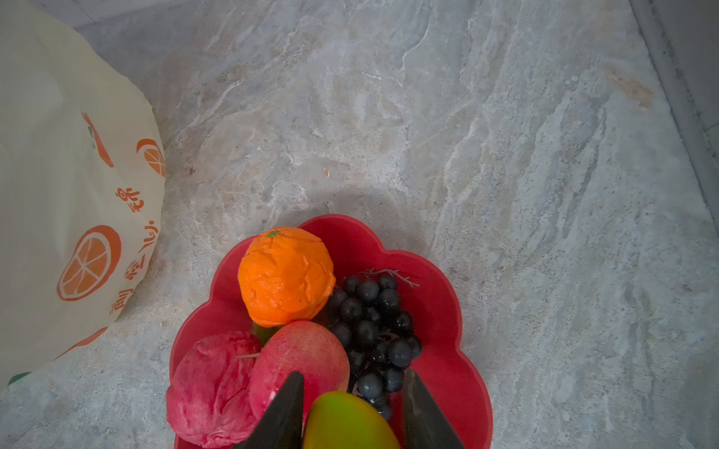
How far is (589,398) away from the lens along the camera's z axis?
0.207 meters

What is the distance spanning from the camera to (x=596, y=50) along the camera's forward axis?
0.266 metres

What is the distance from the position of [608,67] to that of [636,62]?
2.5 centimetres

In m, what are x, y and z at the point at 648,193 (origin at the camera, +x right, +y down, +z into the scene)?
(0.272, -0.036, 0.229)

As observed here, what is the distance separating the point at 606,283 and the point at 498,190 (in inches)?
4.55

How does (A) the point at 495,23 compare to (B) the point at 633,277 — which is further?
(A) the point at 495,23

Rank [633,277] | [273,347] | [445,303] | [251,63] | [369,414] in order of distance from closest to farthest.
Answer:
[369,414]
[273,347]
[445,303]
[633,277]
[251,63]

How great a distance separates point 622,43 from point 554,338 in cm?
29.3

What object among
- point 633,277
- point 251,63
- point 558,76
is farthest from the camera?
point 251,63

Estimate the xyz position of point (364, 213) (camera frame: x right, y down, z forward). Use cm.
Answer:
(1.6, -2.2, 27.0)

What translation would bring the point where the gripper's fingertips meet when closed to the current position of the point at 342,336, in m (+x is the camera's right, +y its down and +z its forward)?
(-0.006, 0.019, 0.092)

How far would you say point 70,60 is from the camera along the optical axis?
0.706ft

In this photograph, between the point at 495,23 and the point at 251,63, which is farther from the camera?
the point at 251,63

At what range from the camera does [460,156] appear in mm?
266

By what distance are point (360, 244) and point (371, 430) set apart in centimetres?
15.5

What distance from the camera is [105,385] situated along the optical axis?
0.280 metres

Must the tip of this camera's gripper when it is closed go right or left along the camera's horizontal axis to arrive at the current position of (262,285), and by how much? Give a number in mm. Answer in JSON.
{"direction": "left", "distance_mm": 59}

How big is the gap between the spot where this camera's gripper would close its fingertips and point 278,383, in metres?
0.064

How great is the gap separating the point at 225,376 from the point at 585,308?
0.963 ft

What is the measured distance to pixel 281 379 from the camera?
0.139 metres

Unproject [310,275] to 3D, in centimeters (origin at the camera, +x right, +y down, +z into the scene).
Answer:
(-2.7, 2.6, 17.6)

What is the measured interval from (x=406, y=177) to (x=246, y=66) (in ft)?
0.872

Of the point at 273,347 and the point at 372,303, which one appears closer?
the point at 273,347

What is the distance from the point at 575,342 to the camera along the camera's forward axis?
0.216 metres

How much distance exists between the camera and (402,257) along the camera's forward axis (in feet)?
0.675

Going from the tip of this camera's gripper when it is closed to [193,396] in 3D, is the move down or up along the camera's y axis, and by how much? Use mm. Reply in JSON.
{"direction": "down", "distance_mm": 42}

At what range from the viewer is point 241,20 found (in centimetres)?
36.3
